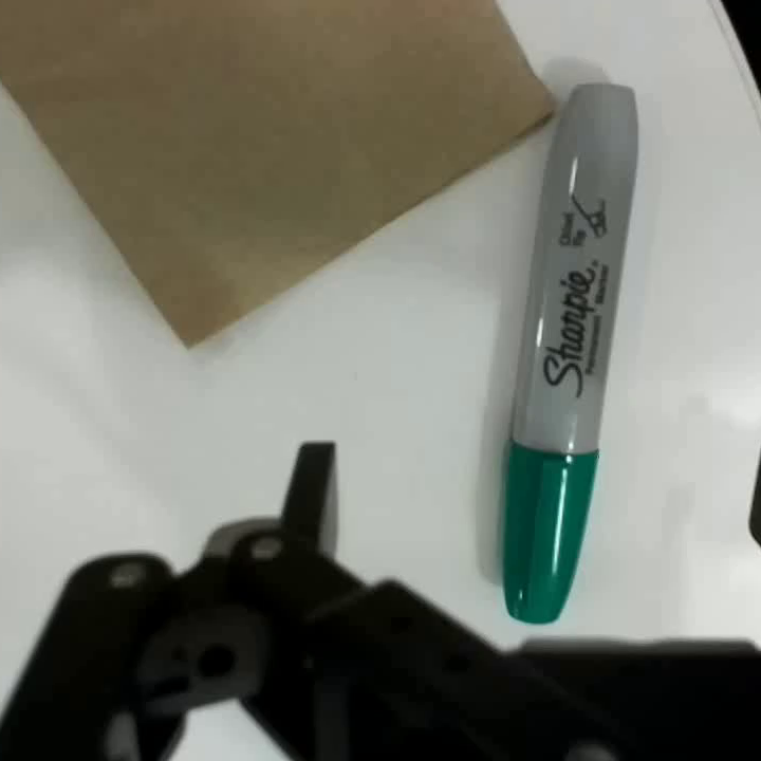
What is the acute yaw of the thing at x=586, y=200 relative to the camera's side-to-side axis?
86°
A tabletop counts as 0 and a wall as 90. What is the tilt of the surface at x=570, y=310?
9°
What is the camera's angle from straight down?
17°
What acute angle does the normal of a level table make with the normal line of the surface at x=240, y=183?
0°
